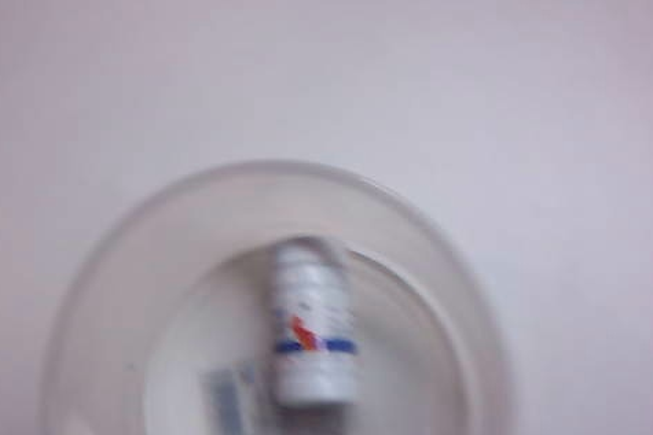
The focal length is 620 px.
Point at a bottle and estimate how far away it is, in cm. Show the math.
Position in the image: (316, 349)
Opposite edges: (312, 237), (315, 405)
Size in pixels = sqrt((315 - 312)^2 + (405 - 237)^2) = 168 px
Actual size: about 6.4 cm
Distance from the camera = focal length * actual size / size in pixels = 620 * 6.4 / 168 = 23.6 cm
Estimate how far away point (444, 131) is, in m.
0.279
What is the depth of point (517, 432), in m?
0.240
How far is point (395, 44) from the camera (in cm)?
29.7
